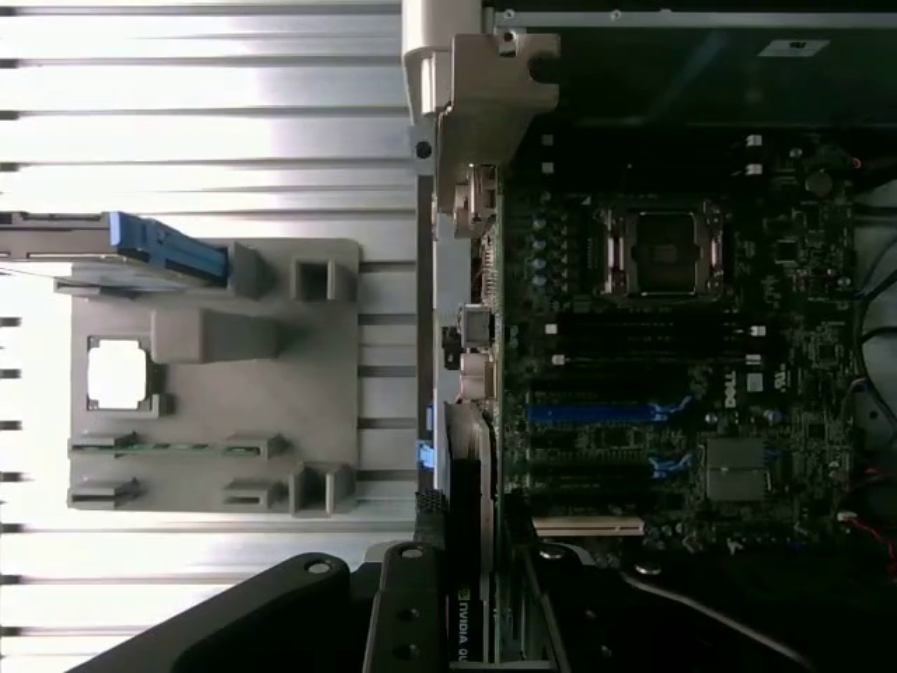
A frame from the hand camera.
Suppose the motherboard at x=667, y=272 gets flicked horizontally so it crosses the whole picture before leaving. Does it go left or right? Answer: Left.
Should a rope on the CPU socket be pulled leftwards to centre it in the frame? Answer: Yes.
